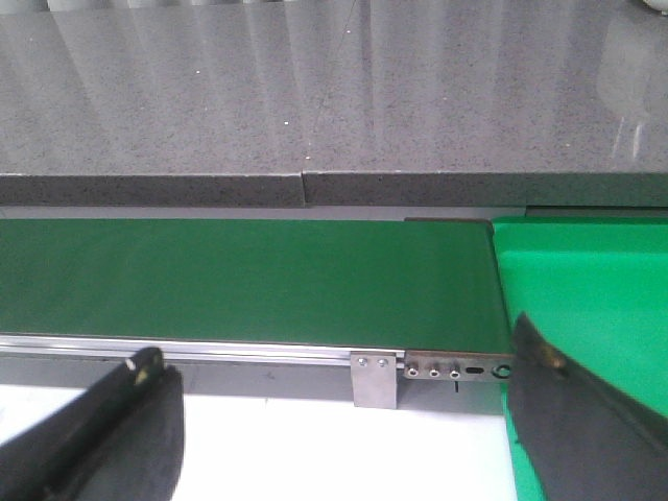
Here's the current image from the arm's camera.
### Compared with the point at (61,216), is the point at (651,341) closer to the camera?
Yes

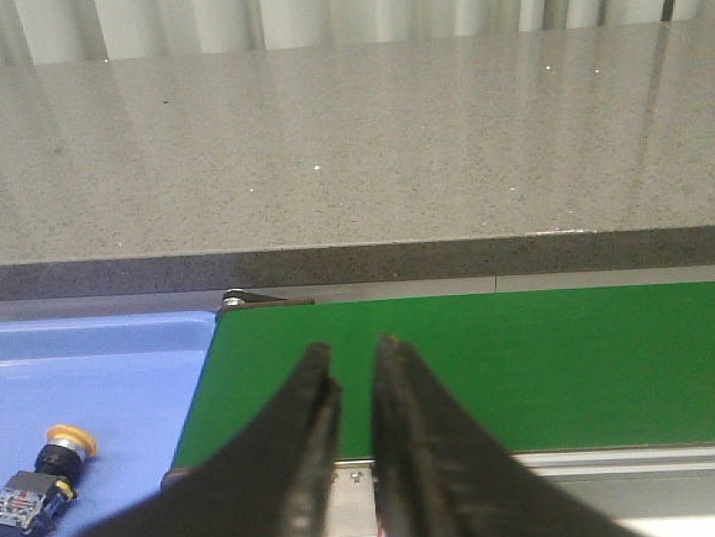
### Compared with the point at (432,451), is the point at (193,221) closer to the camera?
No

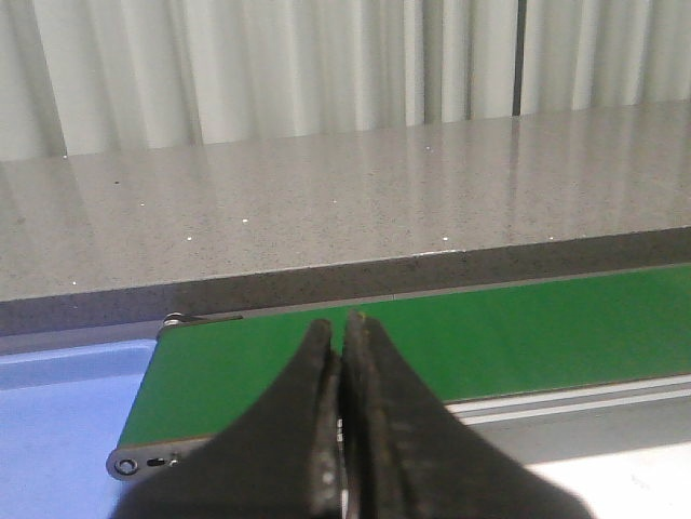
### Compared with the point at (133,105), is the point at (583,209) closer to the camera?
Yes

